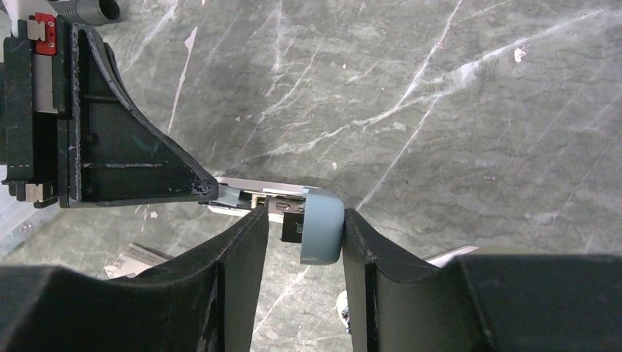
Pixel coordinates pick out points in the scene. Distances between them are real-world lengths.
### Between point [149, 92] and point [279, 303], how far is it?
Around 9.0 inches.

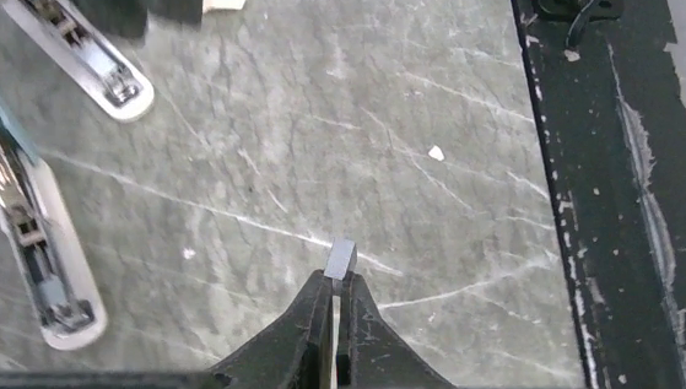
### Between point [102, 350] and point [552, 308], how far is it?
Around 10.0 inches.

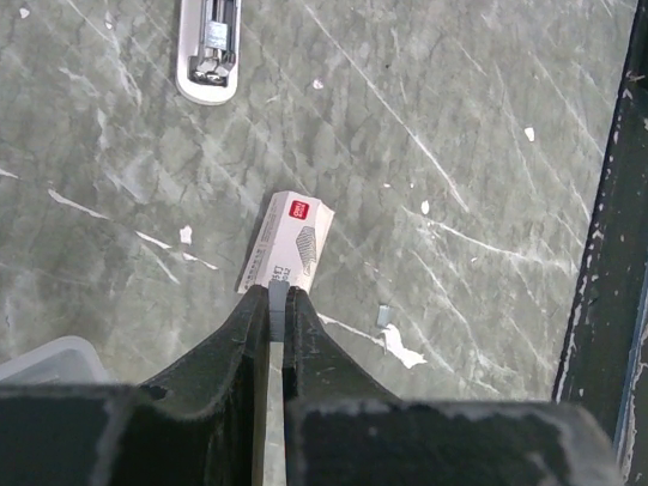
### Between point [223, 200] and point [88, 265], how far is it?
Around 2.7 inches.

